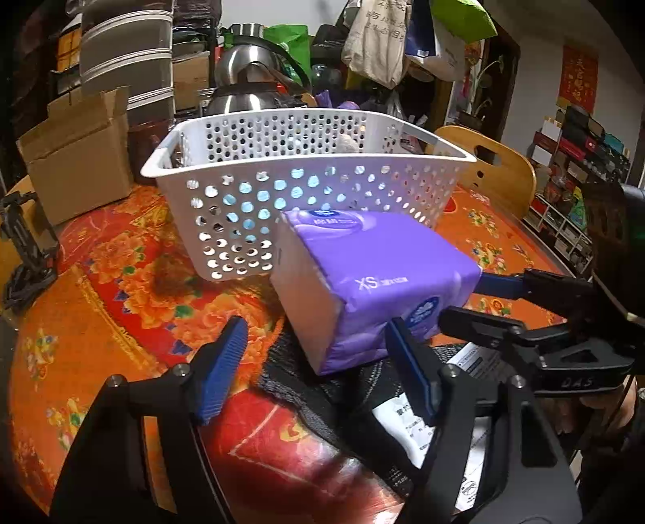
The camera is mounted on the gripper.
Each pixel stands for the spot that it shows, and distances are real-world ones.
The point at column 189, row 104 and the point at column 177, row 379 are 98.2 centimeters apart.
Of the point at column 177, row 379 and the point at column 413, row 432, the one nearer the lens is the point at column 177, row 379.
The photo places the point at column 189, row 104 at a depth of 71.4 centimeters.
Between the point at column 280, row 231 and the point at column 355, row 70, the one that lies farther from the camera is the point at column 355, row 70.
The point at column 217, row 377 sits 7.7 centimeters from the camera.
Relative to the camera, the point at column 471, row 157 sits at a depth of 20.7 centimeters.
